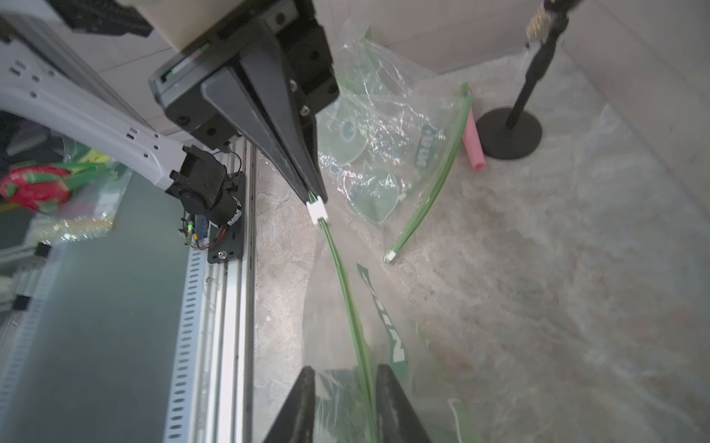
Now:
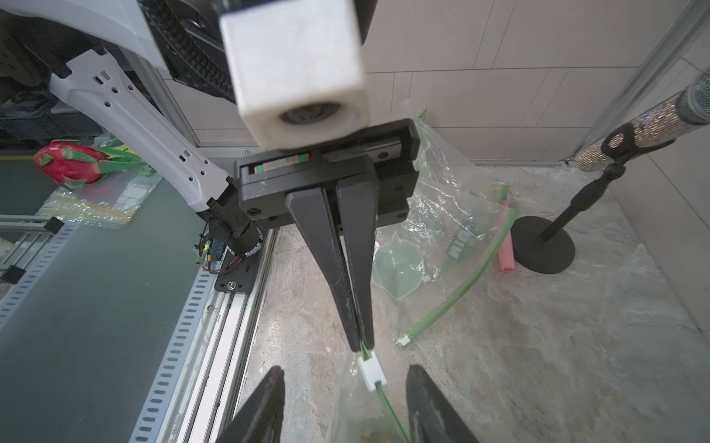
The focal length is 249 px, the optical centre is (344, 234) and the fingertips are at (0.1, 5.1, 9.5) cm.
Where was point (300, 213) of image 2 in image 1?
[217, 96]
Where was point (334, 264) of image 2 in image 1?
[262, 131]
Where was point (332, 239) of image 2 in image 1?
[253, 110]
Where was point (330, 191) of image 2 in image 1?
[237, 67]
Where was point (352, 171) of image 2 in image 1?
[249, 37]
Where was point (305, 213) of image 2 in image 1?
[221, 95]
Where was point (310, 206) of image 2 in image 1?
[223, 88]
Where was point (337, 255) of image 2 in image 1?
[263, 124]
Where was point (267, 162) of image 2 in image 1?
[175, 66]
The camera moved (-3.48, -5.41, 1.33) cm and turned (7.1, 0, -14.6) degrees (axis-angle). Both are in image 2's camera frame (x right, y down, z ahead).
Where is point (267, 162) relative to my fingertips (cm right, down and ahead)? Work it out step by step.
Match in image 1: (175, 66)
Lens distortion: small
With the camera's turn undone = (175, 66) rotated by (-7.1, 0, 14.6) degrees = (229, 74)
Shift in y = 74 - 162 = -88 px
Pixels from centre = 74 - 234 = -160 px
Depth = (focal length * move down - pixels from centre * move ahead) / shift = (249 * (-5.41) - (-160) * 1.33) / (-88) = (-1347.09 - (-212.8)) / (-88) = -1134.29 / (-88) = 12.9 cm
Right of the camera ~ -4.0 cm
Down from the camera ~ -3.5 cm
From the fingertips = (right, down, depth) - fingertips = (-4.0, -3.5, 12.9) - (0.1, 5.1, 9.5) = (-4.1, -8.6, 3.4) cm
Would the fingertips close on that exact spot? no
